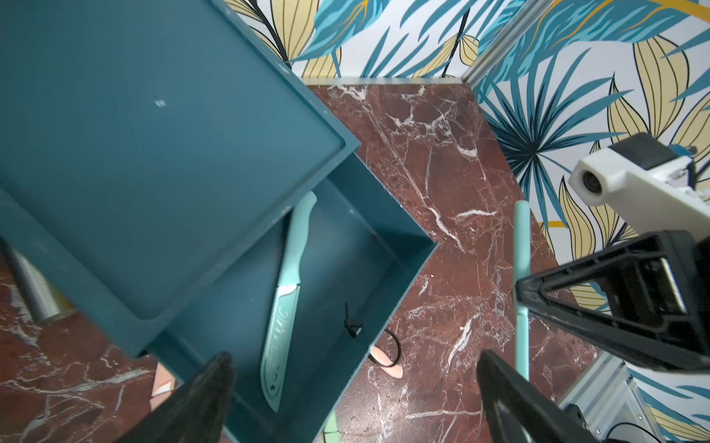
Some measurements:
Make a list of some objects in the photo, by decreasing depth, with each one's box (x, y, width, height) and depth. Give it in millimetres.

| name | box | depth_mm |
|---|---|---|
| dark teal box | [148, 154, 289, 289] | 251 |
| mint green knife | [260, 192, 57, 220] | 193 |
| dark teal box lid | [0, 0, 359, 355] | 145 |

